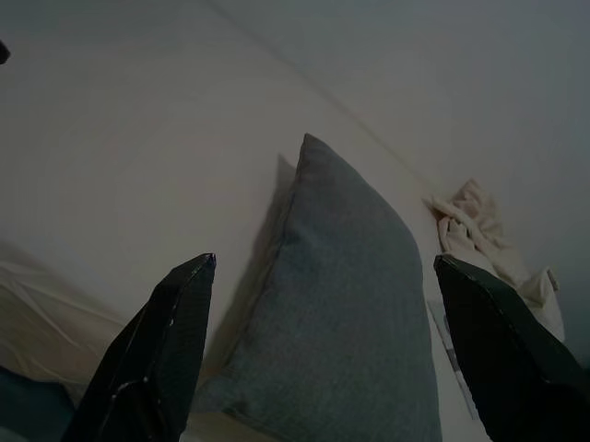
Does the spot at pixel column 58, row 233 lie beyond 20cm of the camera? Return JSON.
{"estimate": true}

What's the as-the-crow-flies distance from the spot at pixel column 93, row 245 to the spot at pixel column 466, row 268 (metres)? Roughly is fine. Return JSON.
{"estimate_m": 0.35}

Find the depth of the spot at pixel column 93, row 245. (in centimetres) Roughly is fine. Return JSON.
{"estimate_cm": 36}

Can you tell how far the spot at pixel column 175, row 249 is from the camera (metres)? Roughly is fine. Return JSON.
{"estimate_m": 0.40}

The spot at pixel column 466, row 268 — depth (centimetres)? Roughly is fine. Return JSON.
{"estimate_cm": 10}

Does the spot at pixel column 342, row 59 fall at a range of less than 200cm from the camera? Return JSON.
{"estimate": true}

